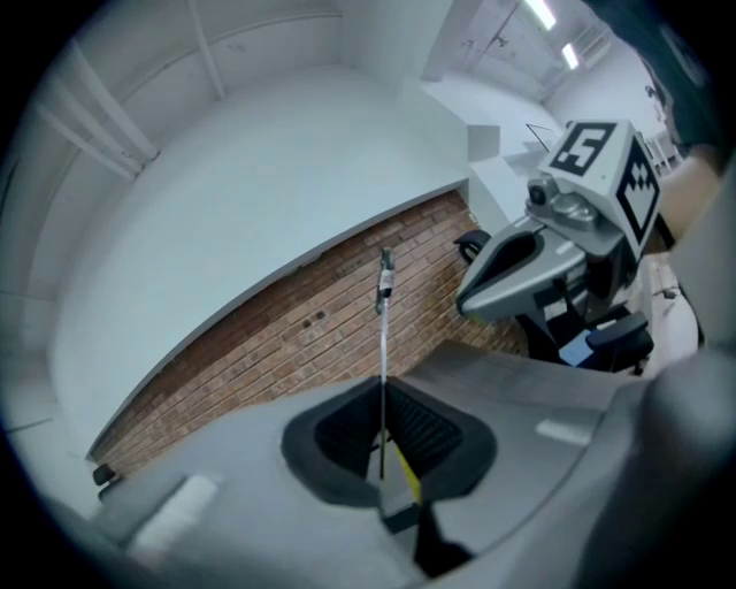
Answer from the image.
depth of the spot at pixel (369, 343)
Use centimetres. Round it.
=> 77
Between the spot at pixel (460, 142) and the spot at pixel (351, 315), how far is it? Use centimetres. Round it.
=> 110
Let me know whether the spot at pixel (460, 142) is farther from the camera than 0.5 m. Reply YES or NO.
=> YES.
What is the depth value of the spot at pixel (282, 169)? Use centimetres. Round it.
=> 65
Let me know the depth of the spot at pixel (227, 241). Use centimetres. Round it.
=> 57
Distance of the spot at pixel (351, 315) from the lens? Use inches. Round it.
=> 30
